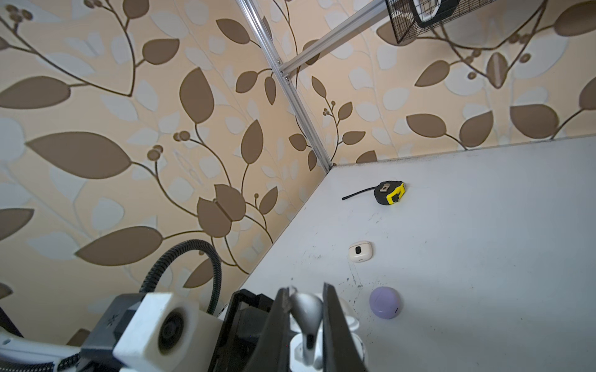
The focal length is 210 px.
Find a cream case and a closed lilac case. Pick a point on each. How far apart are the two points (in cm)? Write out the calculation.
Cream case: at (360, 251), depth ≈ 47.0 cm
Closed lilac case: at (385, 303), depth ≈ 36.4 cm
Gap across the image ≈ 5.2 cm
Depth gap = 47.0 − 36.4 = 10.6 cm
Straight-line distance = √(gap across the image² + depth gap²) = √(5.2² + 10.6²) = 11.8 cm
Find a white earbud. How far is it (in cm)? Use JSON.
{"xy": [306, 316], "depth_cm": 9.4}
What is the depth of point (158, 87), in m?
0.540
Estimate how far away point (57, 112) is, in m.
0.418
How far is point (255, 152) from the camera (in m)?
0.733
